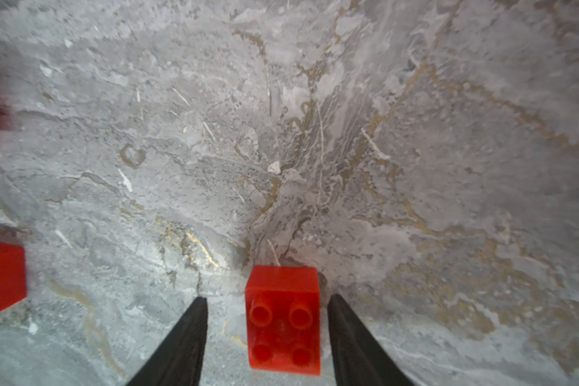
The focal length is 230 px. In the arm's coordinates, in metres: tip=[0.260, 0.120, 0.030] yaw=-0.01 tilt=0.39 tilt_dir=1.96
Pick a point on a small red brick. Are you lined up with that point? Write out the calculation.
Small red brick: pixel (284, 334)
Going straight down, the gripper lands at: (271, 308)
Gap right in the picture ≈ 0.005 m
Gap up in the picture ≈ -0.012 m
Picture right, in the arm's axes = (cos(yaw), sin(yaw)) = (cos(-0.01), sin(-0.01)) = (1.000, -0.010)
Picture up, in the arm's axes = (-sin(yaw), cos(yaw)) = (0.010, 1.000)
Move = gap right * picture right + gap up * picture up = 0.005 * (1.000, -0.010) + (-0.012) * (0.010, 1.000) = (0.005, -0.012) m
New position = tip + move = (0.260, 0.120) + (0.005, -0.012) = (0.265, 0.108) m
Distance to move = sqrt(0.005^2 + (-0.012)^2) = 0.013 m
Lined up (within 0.02 m)? 0.013 < 0.02, so yes
